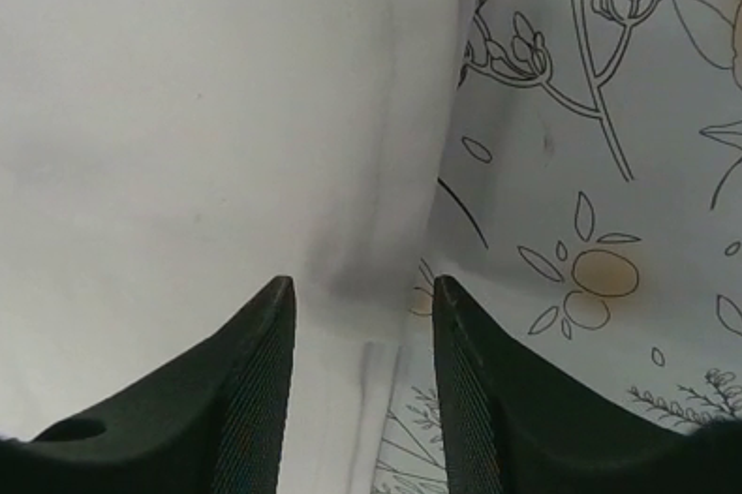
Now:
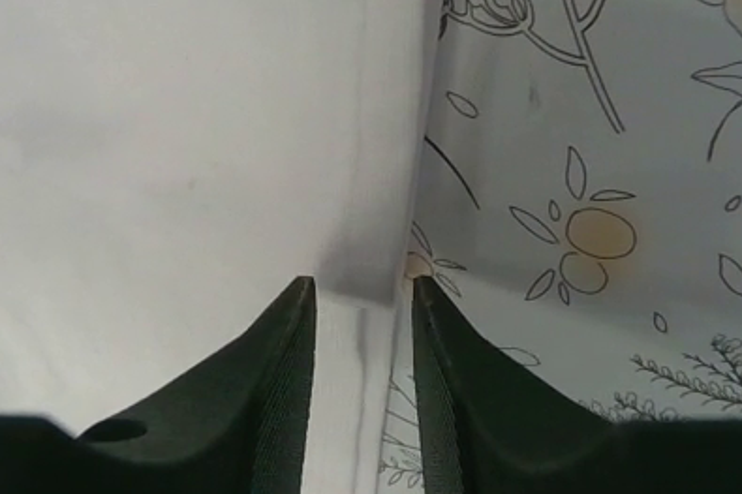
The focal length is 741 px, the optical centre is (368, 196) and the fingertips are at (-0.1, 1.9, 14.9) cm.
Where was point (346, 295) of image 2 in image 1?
[351, 325]
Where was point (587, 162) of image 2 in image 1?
[595, 207]
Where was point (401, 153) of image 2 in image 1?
[413, 193]
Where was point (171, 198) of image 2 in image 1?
[175, 228]
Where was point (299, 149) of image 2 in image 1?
[308, 185]
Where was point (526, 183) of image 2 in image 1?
[536, 224]
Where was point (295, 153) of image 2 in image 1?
[304, 189]
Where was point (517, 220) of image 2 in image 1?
[524, 259]
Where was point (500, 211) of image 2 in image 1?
[508, 250]
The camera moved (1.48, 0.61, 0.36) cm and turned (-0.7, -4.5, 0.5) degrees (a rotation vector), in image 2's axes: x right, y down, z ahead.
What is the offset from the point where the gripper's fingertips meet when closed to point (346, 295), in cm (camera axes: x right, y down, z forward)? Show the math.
In image 1: (351, 325)
Lens distortion: small
With the camera's turn undone = (351, 325) rotated by (0.7, 4.5, -0.5) degrees = (410, 316)
Shift in x = 410 − 346 = 64 px
Pixels from centre = 410 − 368 = 42 px
Depth = (focal length × move right − pixels from centre × move ahead) / shift = (741 × 1.48 − 42 × 0.36) / 64 = (1096.68 − 15.12) / 64 = 1081.56 / 64 = 16.9 cm
Right of the camera = (x − centre x) × depth / focal length = (346 − 368) × 16.9 / 741 = -0.5 cm
Down from the camera = (y − centre y) × depth / focal length = (295 − 196) × 16.9 / 741 = 2.3 cm
Offset = (right, down, depth) − fingertips = (-0.5, 2.3, 16.9) − (-0.1, 1.9, 14.9) = (-0.4, 0.4, 2.0) cm
If I closed now, would that point be between the fingertips? maybe
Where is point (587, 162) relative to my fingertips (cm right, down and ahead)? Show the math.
In image 1: (595, 207)
Lens distortion: small
With the camera's turn undone = (595, 207) rotated by (0.7, 4.5, -0.5) degrees = (660, 196)
Shift in x = 660 − 587 = 73 px
Pixels from centre = 660 − 368 = 292 px
Depth = (focal length × move right − pixels from centre × move ahead) / shift = (741 × 1.48 − 292 × 0.36) / 73 = (1096.68 − 105.12) / 73 = 991.56 / 73 = 13.6 cm
Right of the camera = (x − centre x) × depth / focal length = (587 − 368) × 13.6 / 741 = 4.0 cm
Down from the camera = (y − centre y) × depth / focal length = (162 − 196) × 13.6 / 741 = -0.6 cm
Offset = (right, down, depth) − fingertips = (4.0, -0.6, 13.6) − (-0.1, 1.9, 14.9) = (4.1, -2.5, -1.3) cm
If I closed now, would that point be between the fingertips? no
